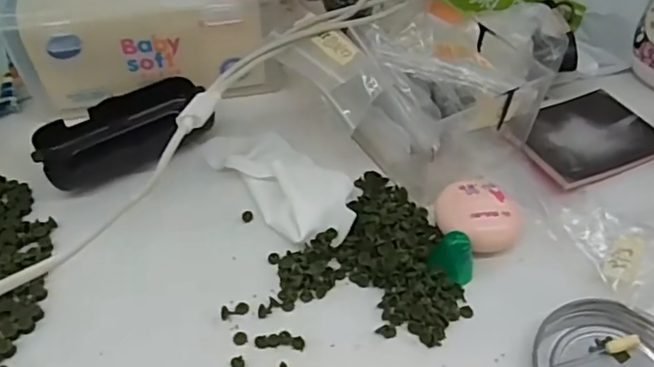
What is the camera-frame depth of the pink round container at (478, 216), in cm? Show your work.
Edge pixels: (434, 215), (521, 216)
Physical span across the line of sight ≈ 5.0 cm
Apparent span = √((521 − 434)² + (216 − 215)²) = 87 px
Focal length ≈ 570 px
Depth = focal length × physical span ÷ apparent span = 570 × 5.0 ÷ 87 = 32.8 cm
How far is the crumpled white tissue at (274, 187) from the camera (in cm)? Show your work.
Edge pixels: (206, 142), (351, 226)
Physical span across the line of sight ≈ 10.5 cm
Apparent span = √((351 − 206)² + (226 − 142)²) = 168 px
Depth = focal length × physical span ÷ apparent span = 570 × 10.5 ÷ 168 = 35.6 cm
